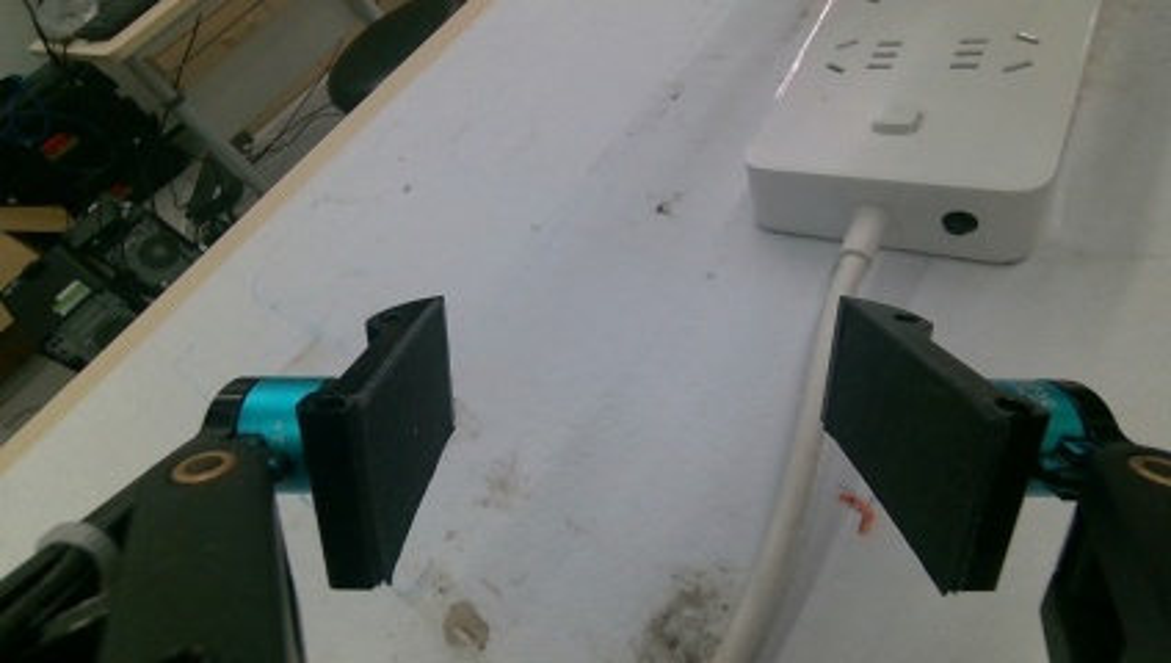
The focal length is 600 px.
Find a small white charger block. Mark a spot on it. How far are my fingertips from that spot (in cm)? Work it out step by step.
Where the fingertips would meet: at (640, 365), depth: about 11.2 cm
Small white charger block: at (915, 125), depth: about 17.9 cm
Forward = object depth - fingertip depth = 17.9 - 11.2 = 6.7 cm
Right of the fingertips: about 8.9 cm
Down from the fingertips: about -6.8 cm
Straight-line distance = sqrt(forward^2 + right^2 + down^2) = sqrt(6.7^2 + 8.9^2 + (-6.8)^2) = 13.1 cm
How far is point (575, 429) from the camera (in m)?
0.20
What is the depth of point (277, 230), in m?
0.35
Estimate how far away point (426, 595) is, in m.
0.18
